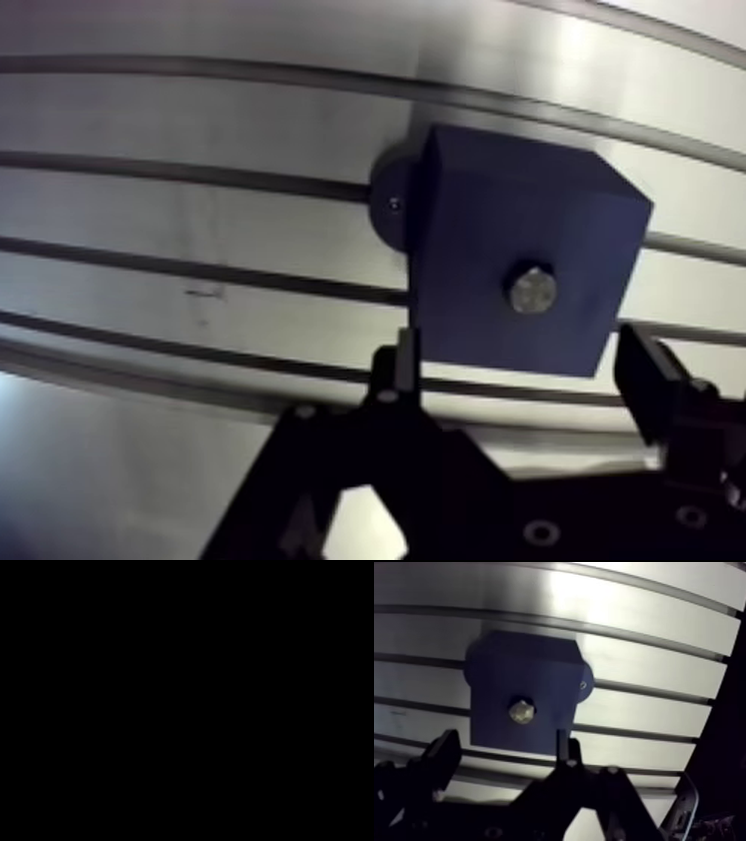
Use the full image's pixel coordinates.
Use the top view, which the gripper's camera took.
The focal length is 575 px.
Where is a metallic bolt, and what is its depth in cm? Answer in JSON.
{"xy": [528, 288], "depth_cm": 19.4}
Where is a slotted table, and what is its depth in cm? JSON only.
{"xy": [165, 223], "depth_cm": 25.7}
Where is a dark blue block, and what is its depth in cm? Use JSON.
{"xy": [463, 223], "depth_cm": 18.8}
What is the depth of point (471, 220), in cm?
18.7
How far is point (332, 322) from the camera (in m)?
0.285
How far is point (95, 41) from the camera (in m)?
0.213
